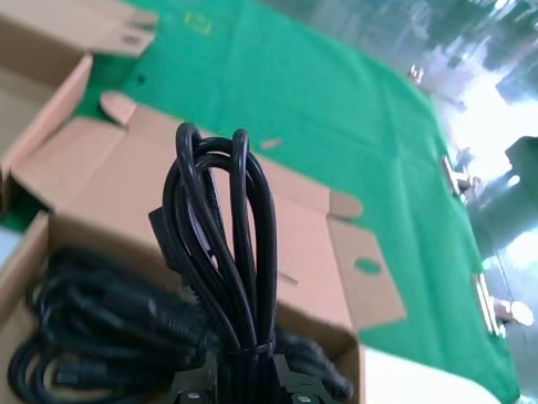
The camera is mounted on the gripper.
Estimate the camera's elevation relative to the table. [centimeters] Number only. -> 29.8
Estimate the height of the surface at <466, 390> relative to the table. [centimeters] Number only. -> 0.0
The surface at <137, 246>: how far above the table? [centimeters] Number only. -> 4.9
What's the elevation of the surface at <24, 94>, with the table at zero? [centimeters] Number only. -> 0.0
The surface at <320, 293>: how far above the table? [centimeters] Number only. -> 4.4
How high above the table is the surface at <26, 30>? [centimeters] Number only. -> 5.3
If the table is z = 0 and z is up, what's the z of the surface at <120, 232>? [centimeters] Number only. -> 5.2
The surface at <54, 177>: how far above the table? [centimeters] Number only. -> 4.3
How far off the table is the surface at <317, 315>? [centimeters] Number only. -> 5.2
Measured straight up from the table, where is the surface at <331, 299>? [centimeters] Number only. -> 4.5
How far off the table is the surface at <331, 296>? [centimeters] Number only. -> 4.3
